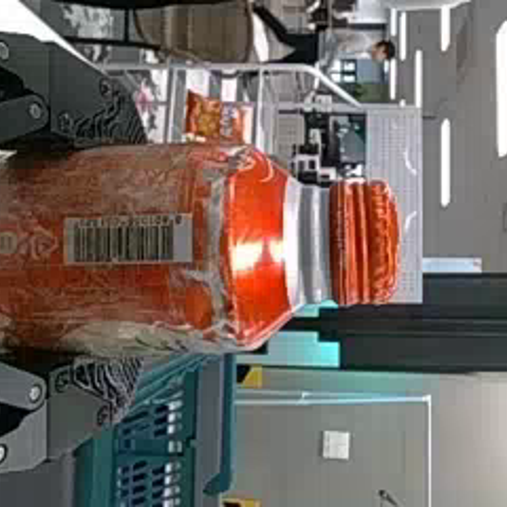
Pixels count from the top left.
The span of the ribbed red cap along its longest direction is 3.8cm.
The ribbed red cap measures 2.1cm across.
